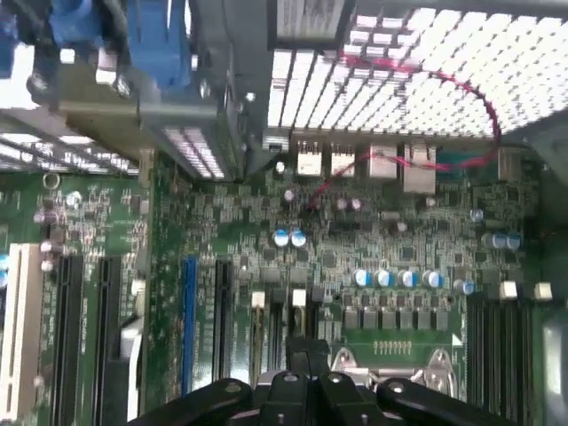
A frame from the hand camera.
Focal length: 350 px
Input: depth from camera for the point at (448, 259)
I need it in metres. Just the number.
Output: 0.204
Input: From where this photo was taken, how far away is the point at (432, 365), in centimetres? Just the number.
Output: 19.7
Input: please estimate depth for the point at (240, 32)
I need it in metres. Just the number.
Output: 0.086
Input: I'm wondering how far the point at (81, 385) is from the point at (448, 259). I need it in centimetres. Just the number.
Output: 21.5
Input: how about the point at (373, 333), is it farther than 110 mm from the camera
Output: Yes
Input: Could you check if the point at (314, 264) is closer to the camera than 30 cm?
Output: Yes
